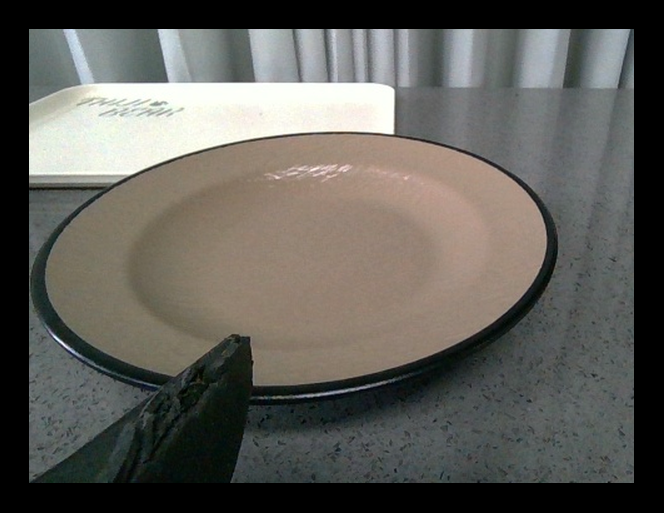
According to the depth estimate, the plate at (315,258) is 26.6 cm from the camera.
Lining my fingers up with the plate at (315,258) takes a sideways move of 5.5 cm to the left.
